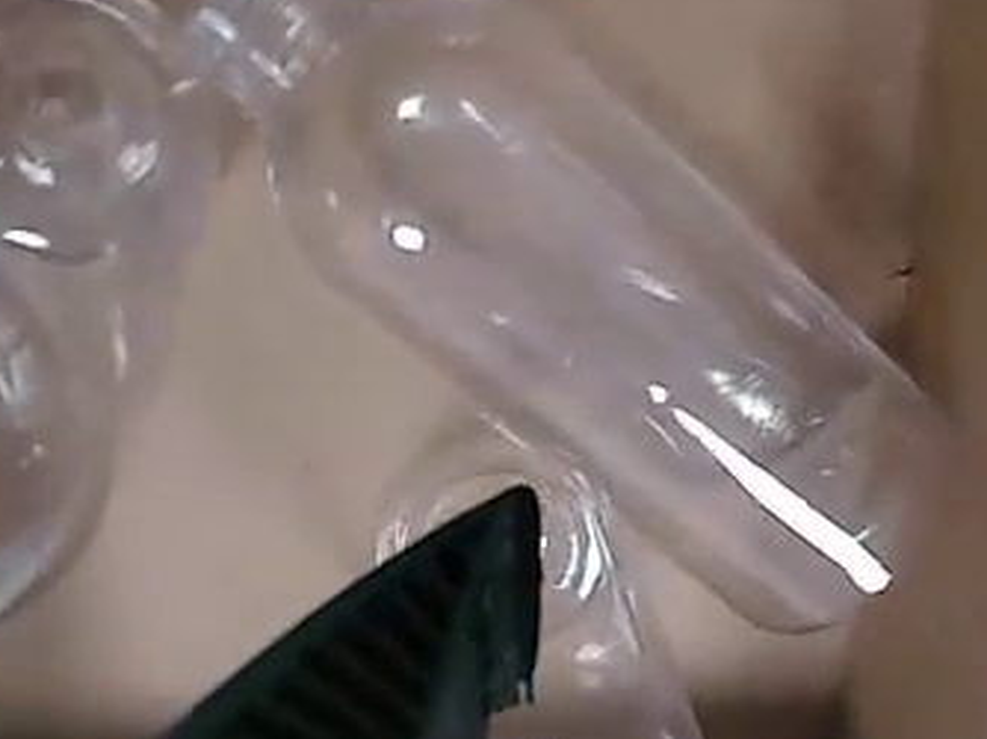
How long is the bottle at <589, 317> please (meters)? My estimate is 0.119 m.
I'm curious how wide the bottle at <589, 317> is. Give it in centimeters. About 4.9 cm, judging by the image.
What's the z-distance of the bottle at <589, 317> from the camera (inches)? The camera is 8.1 in from the bottle at <589, 317>.
